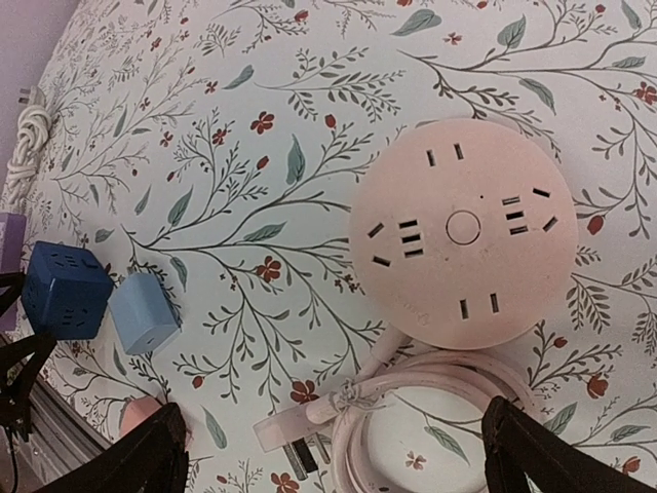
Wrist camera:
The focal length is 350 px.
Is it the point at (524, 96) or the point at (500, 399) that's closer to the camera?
the point at (500, 399)
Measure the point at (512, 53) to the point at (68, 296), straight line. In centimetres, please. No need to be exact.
~34 centimeters
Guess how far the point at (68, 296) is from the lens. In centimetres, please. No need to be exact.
~21 centimeters
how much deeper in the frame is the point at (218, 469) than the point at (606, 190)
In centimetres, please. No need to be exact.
~5 centimeters
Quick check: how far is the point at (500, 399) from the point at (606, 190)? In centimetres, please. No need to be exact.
~13 centimeters
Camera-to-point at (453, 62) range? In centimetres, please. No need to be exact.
~18 centimeters
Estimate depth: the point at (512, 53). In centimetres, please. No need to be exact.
~16 centimeters
